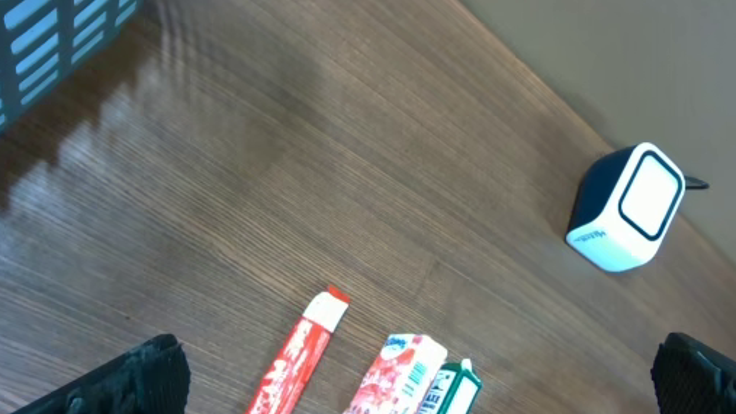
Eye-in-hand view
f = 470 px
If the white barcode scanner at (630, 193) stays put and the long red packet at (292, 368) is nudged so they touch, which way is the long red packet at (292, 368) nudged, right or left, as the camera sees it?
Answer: right
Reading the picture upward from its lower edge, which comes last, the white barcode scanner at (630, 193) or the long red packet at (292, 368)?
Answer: the white barcode scanner
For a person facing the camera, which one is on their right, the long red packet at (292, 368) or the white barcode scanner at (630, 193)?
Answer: the long red packet
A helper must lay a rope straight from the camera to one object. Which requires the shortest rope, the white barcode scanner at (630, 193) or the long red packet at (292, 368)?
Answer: the long red packet
